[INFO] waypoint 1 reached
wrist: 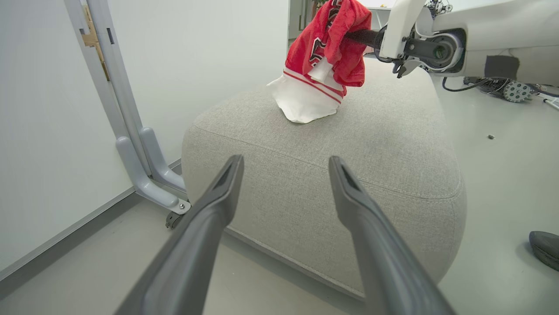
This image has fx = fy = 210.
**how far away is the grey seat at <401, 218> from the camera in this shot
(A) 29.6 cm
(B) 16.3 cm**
A

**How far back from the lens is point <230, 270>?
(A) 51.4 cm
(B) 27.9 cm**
A

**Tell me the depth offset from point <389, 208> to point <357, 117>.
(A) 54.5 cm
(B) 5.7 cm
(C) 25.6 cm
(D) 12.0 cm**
D

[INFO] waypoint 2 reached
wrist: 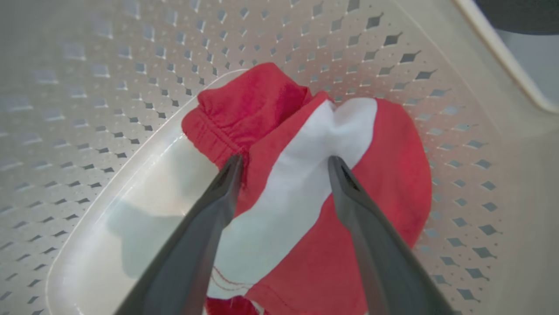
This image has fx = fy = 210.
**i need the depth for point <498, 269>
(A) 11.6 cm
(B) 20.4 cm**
A

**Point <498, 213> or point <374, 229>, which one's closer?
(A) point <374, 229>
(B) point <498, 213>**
A

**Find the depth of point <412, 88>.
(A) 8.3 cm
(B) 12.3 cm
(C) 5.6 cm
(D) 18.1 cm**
B

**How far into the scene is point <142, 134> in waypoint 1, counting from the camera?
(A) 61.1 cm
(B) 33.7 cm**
A

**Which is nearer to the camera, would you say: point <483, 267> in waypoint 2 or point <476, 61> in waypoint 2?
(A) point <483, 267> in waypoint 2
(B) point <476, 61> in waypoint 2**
B

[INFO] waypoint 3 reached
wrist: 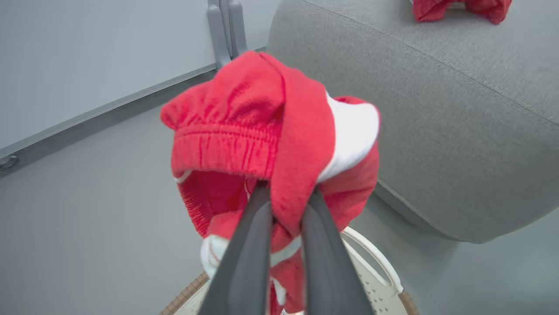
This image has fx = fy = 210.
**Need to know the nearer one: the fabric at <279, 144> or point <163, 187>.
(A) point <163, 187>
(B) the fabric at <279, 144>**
B

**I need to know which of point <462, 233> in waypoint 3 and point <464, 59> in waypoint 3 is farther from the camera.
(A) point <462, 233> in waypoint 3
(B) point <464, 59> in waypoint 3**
A

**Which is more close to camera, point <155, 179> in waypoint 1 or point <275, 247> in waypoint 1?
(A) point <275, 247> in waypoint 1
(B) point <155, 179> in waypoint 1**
A

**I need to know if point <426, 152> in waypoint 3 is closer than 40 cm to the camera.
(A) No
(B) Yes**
B

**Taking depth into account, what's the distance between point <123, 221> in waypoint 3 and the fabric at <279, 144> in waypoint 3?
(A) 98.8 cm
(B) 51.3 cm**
B

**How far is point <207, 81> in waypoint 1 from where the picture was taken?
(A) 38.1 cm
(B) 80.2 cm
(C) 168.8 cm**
B

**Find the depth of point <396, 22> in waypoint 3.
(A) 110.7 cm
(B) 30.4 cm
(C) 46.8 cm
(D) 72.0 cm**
B

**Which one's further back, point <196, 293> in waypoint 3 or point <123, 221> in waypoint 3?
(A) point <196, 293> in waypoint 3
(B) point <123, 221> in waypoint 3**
B

